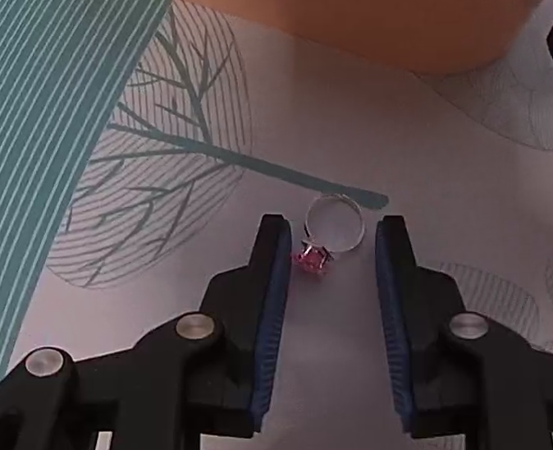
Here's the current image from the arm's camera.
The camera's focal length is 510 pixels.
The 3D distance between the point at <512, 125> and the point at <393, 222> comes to 2 in.
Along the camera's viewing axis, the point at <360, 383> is 5 in out.
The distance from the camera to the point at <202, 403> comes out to 3 in.
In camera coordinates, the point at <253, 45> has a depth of 5 in.
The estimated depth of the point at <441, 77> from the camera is 5 in.
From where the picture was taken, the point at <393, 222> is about 5 in away.
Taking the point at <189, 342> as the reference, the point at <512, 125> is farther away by 2 in.
